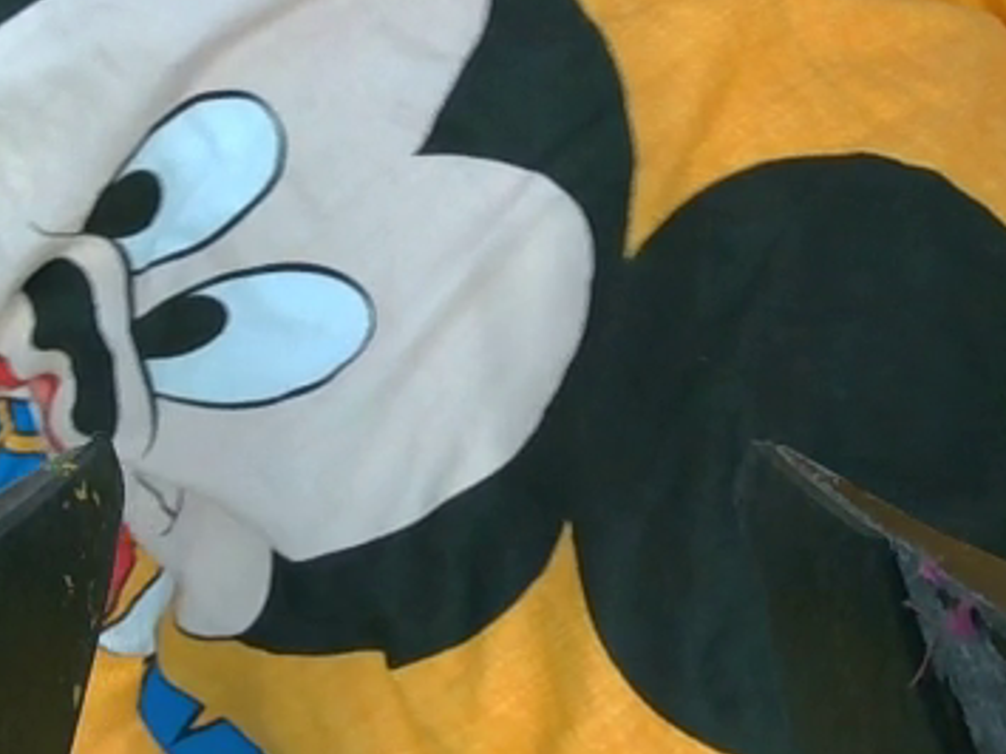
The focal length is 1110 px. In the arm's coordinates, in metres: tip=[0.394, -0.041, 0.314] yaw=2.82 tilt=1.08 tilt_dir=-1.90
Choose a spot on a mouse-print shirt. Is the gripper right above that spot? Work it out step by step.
Mouse-print shirt: at (902, 9)
Spot straight below the gripper: (420, 518)
Offset right in the image ≈ 0.122 m
Offset up in the image ≈ 0.126 m
Image right, in the arm's axes = (cos(yaw), sin(yaw)) = (cos(2.82), sin(2.82)) = (-0.949, 0.316)
Image up, in the arm's axes = (-sin(yaw), cos(yaw)) = (-0.316, -0.949)
Move = offset right * image right + offset up * image up = 0.122 * (-0.949, 0.316) + 0.126 * (-0.316, -0.949) = (-0.156, -0.081) m
Goal = tip + move = (0.394, -0.041) + (-0.156, -0.081) = (0.238, -0.122) m
Length of the move = sqrt((-0.156)^2 + (-0.081)^2) = 0.176 m
Lined up (within 0.02 m)? 0.176 >= 0.02, so no
